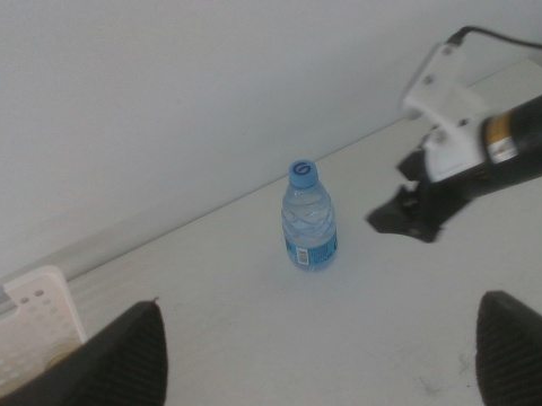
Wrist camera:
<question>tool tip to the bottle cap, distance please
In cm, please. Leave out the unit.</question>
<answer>43.8</answer>
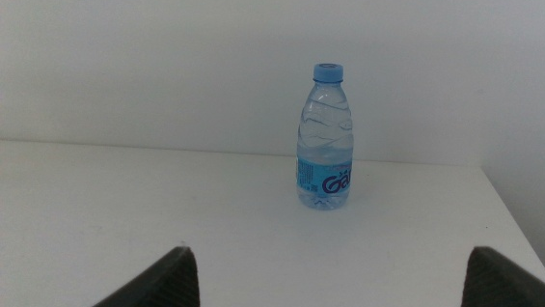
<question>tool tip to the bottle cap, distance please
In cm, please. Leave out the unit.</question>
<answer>37.4</answer>
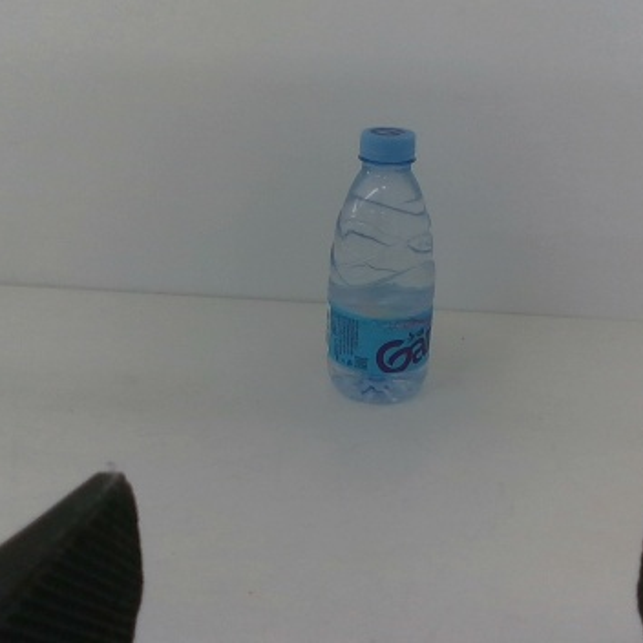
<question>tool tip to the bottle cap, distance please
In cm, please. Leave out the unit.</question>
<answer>37.3</answer>
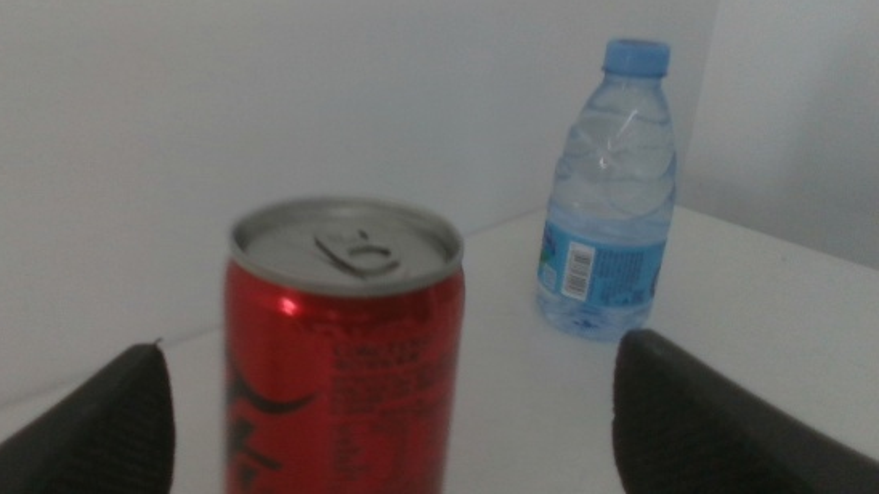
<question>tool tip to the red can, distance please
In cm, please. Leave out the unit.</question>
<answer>7.8</answer>
